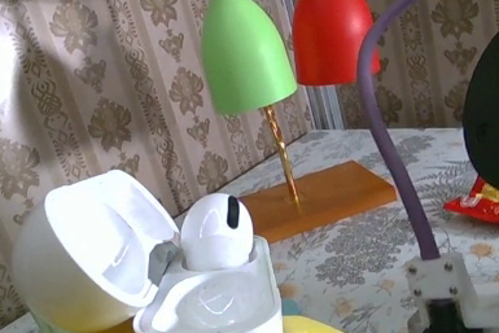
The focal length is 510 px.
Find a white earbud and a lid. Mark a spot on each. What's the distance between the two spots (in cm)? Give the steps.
White earbud: pixel (204, 242), depth ~ 8.4 cm
Lid: pixel (86, 246), depth ~ 6.9 cm
Gap in the image plane ~ 1.6 cm
Depth gap = 8.4 - 6.9 = 1.5 cm
Straight-line distance = sqrt(gap in the image plane**2 + depth gap**2) = sqrt(1.6**2 + 1.5**2) = 2.2 cm
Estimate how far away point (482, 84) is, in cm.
16.6
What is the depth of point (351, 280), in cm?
46.7
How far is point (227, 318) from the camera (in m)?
0.066
